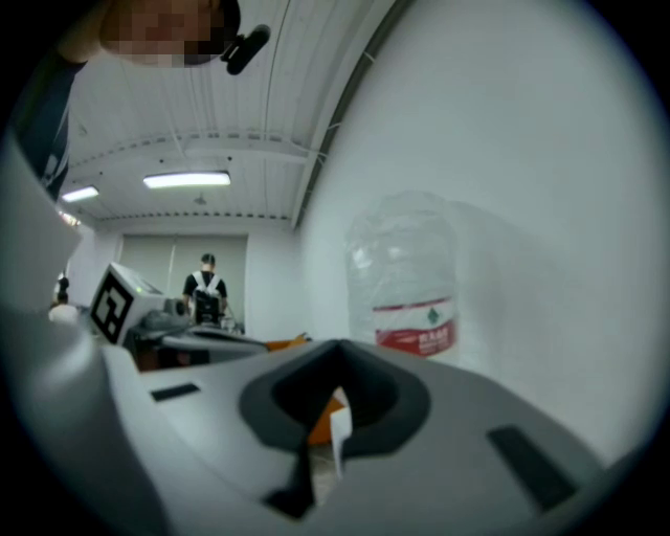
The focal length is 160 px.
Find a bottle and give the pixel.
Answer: (408, 277)
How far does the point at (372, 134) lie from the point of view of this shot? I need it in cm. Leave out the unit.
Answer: 73.8
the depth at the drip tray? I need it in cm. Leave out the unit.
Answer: drip tray not found
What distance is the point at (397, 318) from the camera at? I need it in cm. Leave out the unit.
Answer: 24.9
